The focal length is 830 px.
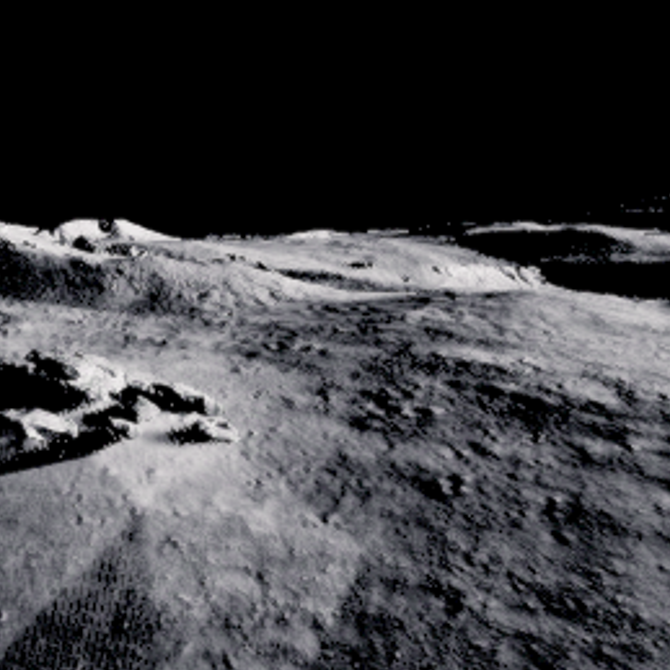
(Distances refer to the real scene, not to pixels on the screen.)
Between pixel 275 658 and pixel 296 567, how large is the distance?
208cm

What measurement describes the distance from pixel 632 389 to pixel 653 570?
10316 millimetres

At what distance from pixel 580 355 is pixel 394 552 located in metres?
15.0

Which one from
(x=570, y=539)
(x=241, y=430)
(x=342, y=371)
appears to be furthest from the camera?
(x=342, y=371)

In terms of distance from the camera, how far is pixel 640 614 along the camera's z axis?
1087cm

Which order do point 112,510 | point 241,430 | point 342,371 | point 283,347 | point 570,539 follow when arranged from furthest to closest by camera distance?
1. point 283,347
2. point 342,371
3. point 241,430
4. point 112,510
5. point 570,539

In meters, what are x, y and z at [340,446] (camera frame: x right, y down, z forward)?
(0.11, 2.35, 17.52)

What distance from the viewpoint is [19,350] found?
29.9 metres

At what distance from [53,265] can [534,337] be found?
98.3 feet

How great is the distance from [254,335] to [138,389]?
1257 centimetres

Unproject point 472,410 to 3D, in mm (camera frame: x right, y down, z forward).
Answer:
(3276, 1794, 19813)

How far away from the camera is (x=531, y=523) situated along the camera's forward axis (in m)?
13.6

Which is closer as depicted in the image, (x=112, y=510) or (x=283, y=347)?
(x=112, y=510)

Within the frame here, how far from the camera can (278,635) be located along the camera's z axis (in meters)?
11.0

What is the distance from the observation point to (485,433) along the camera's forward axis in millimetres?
18089

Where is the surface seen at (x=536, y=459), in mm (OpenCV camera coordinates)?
(3991, 2457, 16441)

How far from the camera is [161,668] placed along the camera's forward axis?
33.8ft

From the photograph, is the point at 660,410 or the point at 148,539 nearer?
the point at 148,539

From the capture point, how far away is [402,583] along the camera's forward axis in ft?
39.6

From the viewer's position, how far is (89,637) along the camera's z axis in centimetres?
1103

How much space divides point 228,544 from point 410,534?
2.92 m

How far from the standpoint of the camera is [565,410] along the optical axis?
64.3 feet

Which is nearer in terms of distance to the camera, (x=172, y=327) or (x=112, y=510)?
(x=112, y=510)
